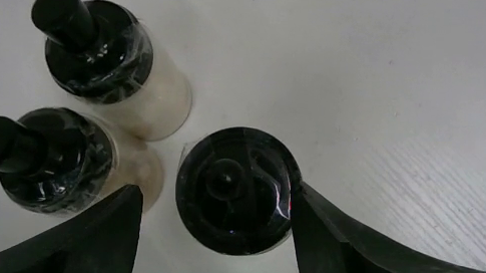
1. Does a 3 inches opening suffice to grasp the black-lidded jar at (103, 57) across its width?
yes
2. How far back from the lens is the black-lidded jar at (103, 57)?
8.1 inches
